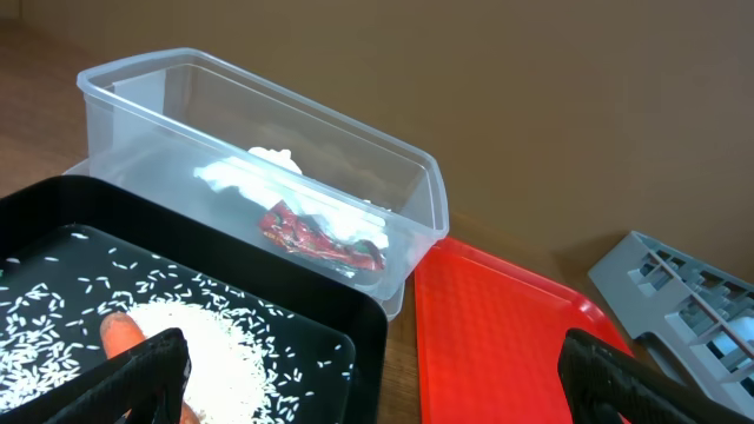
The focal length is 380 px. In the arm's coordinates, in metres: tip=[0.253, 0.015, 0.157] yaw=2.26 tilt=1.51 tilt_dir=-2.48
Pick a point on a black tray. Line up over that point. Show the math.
Black tray: pixel (68, 205)
Going straight down, the gripper lands: below the image
Gap right in the image ≈ -0.189 m
Gap up in the image ≈ 0.184 m
Image right, in the arm's axes = (cos(yaw), sin(yaw)) = (cos(2.26), sin(2.26)) = (-0.636, 0.772)
Image up, in the arm's axes = (-sin(yaw), cos(yaw)) = (-0.772, -0.636)
Move = gap right * image right + gap up * image up = -0.189 * (-0.636, 0.772) + 0.184 * (-0.772, -0.636) = (-0.022, -0.263) m
Goal = tip + move = (0.253, 0.015) + (-0.022, -0.263) = (0.231, -0.248) m
Distance to move = sqrt((-0.022)^2 + (-0.263)^2) = 0.264 m
Lined up already (within 0.02 m)? 0.264 >= 0.02, so no
